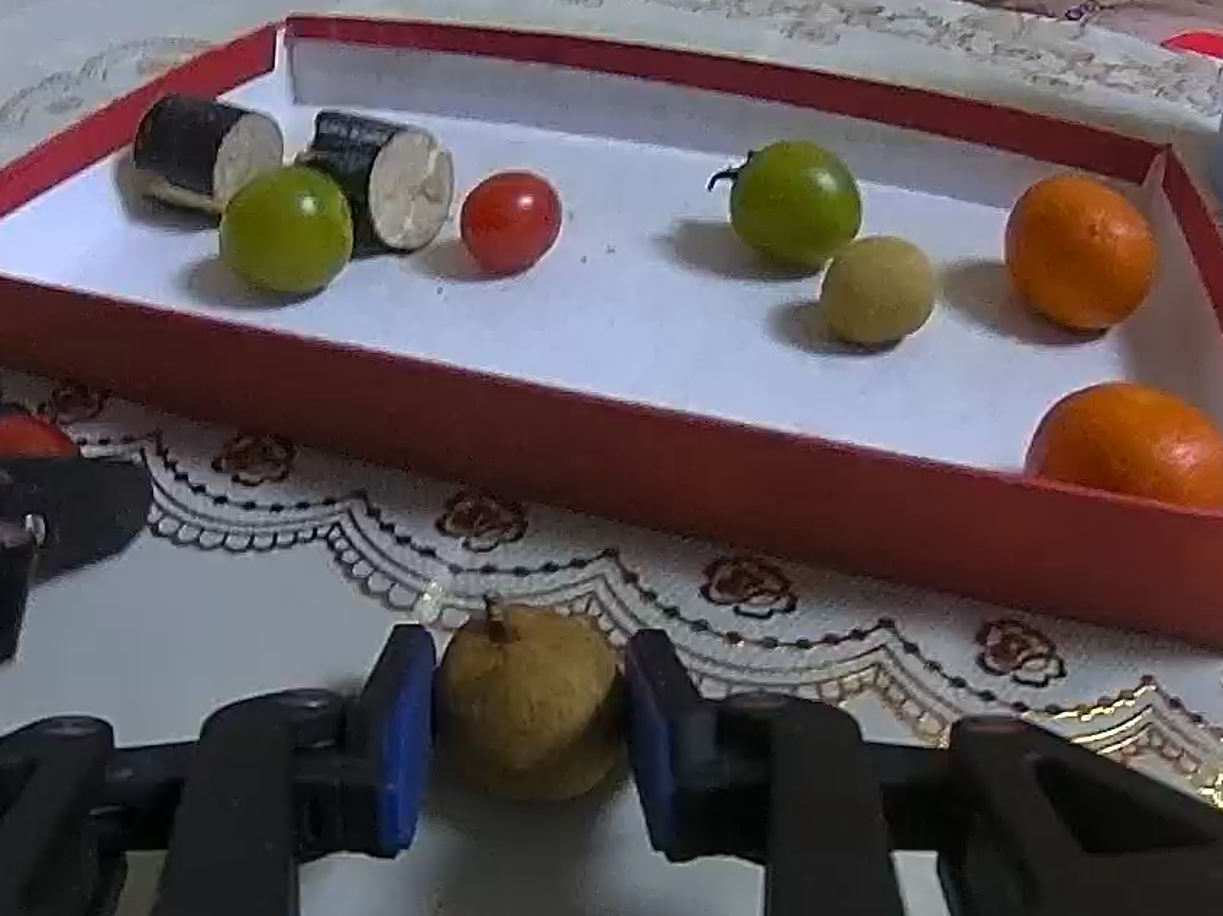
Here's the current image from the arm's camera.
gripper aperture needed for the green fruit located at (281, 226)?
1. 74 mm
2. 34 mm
2
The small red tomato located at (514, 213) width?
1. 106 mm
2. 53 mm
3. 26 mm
3
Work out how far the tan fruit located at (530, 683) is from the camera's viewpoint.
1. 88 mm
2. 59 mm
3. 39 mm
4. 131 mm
4
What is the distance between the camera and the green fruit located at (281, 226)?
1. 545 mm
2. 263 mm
2
